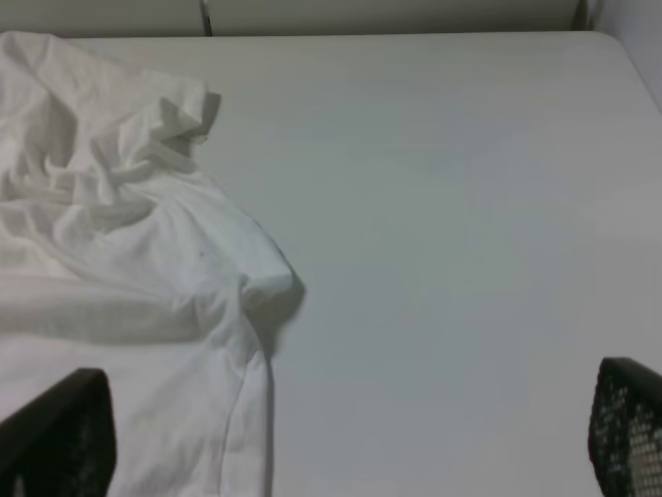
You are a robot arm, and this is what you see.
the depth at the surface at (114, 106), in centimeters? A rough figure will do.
Looks like 58 centimeters.
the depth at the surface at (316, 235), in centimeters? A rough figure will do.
Looks like 48 centimeters.
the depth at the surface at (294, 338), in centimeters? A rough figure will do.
Looks like 42 centimeters.
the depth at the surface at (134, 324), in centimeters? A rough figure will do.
Looks like 43 centimeters.
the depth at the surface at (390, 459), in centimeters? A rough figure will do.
Looks like 36 centimeters.
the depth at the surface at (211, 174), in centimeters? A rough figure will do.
Looks like 52 centimeters.
